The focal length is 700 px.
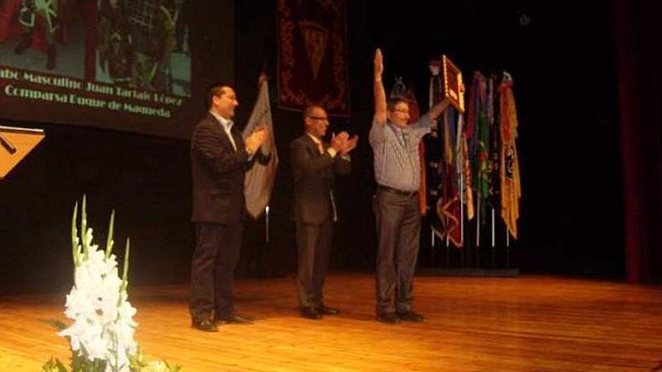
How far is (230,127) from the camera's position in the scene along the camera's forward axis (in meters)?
3.66

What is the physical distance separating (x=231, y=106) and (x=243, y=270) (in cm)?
346

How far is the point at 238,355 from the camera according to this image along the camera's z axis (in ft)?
9.16

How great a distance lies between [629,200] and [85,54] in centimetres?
467

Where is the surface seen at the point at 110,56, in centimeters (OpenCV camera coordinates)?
(-166, -98, 530)

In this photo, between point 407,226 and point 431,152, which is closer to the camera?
point 407,226

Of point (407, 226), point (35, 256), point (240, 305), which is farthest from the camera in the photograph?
point (35, 256)

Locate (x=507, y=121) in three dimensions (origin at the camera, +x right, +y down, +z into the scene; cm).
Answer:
(173, -64, 689)

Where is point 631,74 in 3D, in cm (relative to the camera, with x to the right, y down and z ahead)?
(261, -97, 610)

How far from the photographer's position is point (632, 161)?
6.13 m

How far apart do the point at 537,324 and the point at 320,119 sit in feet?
5.29

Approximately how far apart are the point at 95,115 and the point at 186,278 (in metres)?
1.80

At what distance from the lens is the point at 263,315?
407 cm

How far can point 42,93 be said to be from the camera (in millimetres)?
4927

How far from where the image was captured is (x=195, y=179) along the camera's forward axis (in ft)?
11.6

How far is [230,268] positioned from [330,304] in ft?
3.86

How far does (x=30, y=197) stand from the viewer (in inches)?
211

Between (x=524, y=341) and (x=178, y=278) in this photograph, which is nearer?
(x=524, y=341)

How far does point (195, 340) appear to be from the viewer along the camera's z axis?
10.4 feet

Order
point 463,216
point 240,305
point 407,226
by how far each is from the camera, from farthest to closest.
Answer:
point 463,216
point 240,305
point 407,226

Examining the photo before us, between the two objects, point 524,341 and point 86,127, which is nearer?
point 524,341

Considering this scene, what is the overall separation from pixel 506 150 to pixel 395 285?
11.5 feet

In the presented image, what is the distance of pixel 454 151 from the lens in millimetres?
7074
